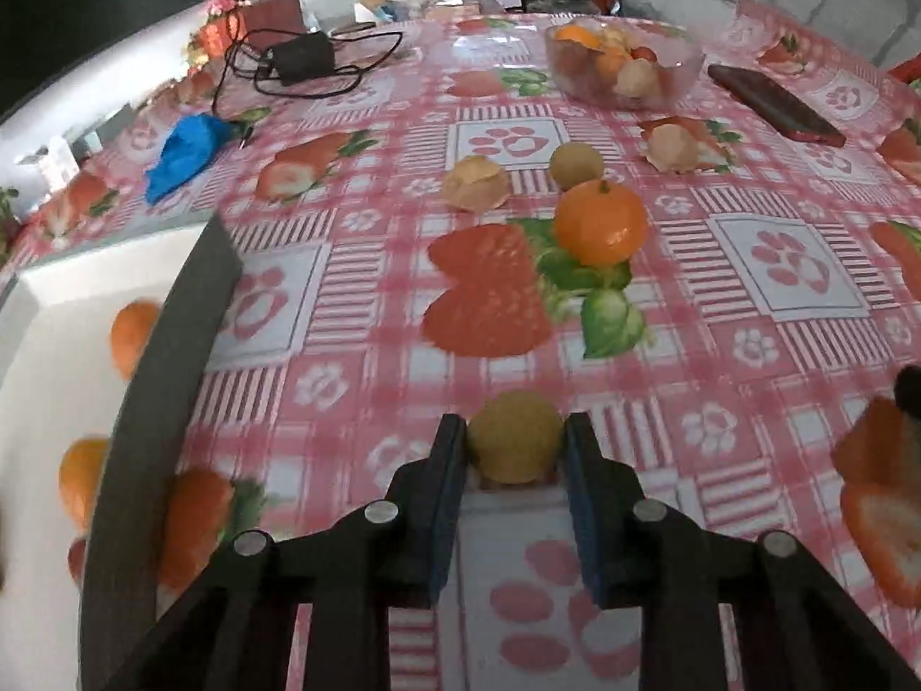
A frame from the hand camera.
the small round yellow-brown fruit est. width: 2.4 cm
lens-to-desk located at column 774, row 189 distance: 22.3 cm
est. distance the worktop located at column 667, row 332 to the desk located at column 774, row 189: 14.9 cm
